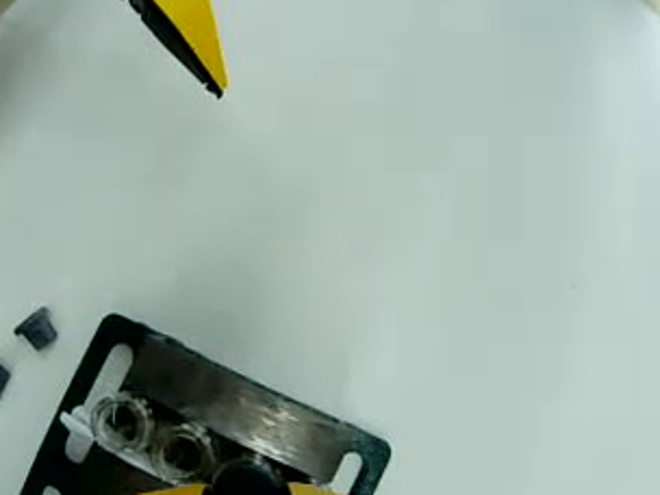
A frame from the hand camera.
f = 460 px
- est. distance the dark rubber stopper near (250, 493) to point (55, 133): 200 millimetres
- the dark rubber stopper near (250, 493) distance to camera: 114 millimetres
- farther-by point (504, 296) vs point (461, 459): 30 millimetres
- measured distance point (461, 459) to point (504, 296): 83 millimetres
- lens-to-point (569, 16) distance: 329 millimetres
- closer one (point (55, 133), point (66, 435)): Point (66, 435)
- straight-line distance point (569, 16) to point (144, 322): 405 millimetres
